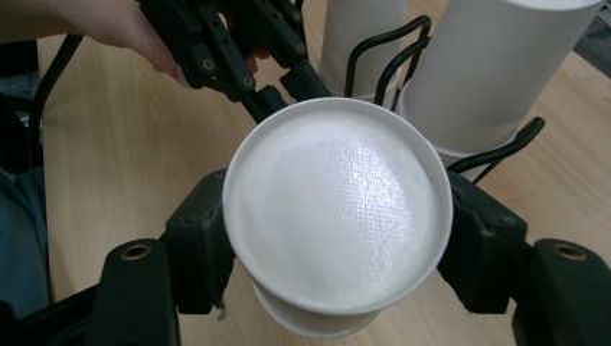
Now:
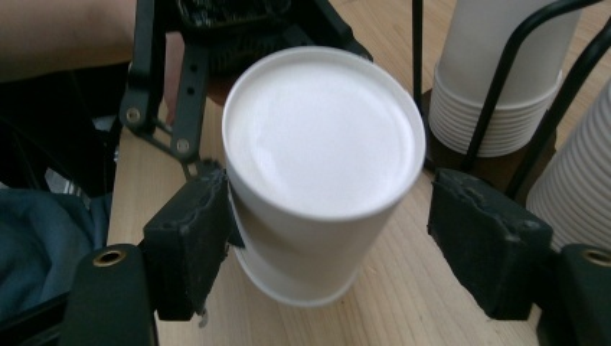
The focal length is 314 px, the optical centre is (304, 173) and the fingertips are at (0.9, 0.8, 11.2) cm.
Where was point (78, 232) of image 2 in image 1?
[15, 206]
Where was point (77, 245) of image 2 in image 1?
[18, 218]
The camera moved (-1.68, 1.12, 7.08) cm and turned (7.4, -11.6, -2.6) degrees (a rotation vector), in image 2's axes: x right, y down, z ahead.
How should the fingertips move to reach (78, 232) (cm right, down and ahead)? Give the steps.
In image 1: (15, 206)
Lens distortion: small
Corrected for the turn = (15, 206) rotated by (-7.4, 11.6, 2.6) degrees = (110, 230)
Parallax in x = 110 − 78 = 32 px
Pixels from centre = 110 − 304 = -194 px
Depth = (focal length × move right − pixels from centre × move ahead) / parallax = (314 × (-1.68) − (-194) × 7.08) / 32 = (-527.52 − (-1373.52)) / 32 = 846 / 32 = 26.4 cm
Right of the camera ≈ -19.2 cm
Down from the camera ≈ 5.0 cm
From the fingertips = (right, down, depth) − fingertips = (-19.2, 5.0, 26.4) − (0.9, 0.8, 11.2) = (-20.1, 4.2, 15.2) cm
Is that point where the fingertips would close? no
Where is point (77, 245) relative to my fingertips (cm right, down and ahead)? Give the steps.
In image 1: (18, 218)
Lens distortion: small
Corrected for the turn = (18, 218) rotated by (-7.4, 11.6, 2.6) degrees = (110, 241)
Parallax in x = 110 − 77 = 33 px
Pixels from centre = 110 − 304 = -194 px
Depth = (focal length × move right − pixels from centre × move ahead) / parallax = (314 × (-1.68) − (-194) × 7.08) / 33 = (-527.52 − (-1373.52)) / 33 = 846 / 33 = 25.6 cm
Right of the camera ≈ -18.8 cm
Down from the camera ≈ 5.9 cm
From the fingertips = (right, down, depth) − fingertips = (-18.8, 5.9, 25.6) − (0.9, 0.8, 11.2) = (-19.7, 5.1, 14.4) cm
Is that point where the fingertips would close? no
